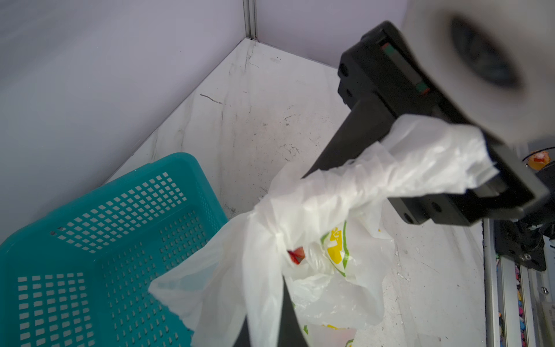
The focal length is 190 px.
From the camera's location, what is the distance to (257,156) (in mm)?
439

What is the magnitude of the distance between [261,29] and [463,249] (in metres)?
0.777

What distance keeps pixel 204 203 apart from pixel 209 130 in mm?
218

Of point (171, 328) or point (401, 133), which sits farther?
point (171, 328)

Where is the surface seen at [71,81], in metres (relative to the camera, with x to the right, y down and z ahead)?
(-0.321, -0.135, 0.311)

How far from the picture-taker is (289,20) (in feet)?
2.008

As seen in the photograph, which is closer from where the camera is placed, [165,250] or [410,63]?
[410,63]

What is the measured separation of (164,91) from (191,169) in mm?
283

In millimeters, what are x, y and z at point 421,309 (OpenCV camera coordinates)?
(238, 207, 311)

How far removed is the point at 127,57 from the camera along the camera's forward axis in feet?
1.220

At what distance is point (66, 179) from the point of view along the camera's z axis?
35.3 cm

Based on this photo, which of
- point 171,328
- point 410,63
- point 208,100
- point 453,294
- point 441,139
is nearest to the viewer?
point 441,139

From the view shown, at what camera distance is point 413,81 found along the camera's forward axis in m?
0.089

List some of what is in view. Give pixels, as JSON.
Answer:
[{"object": "fake fruits", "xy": [296, 255]}]

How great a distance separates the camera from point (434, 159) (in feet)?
0.230

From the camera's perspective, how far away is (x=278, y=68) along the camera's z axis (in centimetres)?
58.2

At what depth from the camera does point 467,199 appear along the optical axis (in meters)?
0.095

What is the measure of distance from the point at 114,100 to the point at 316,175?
0.459 metres
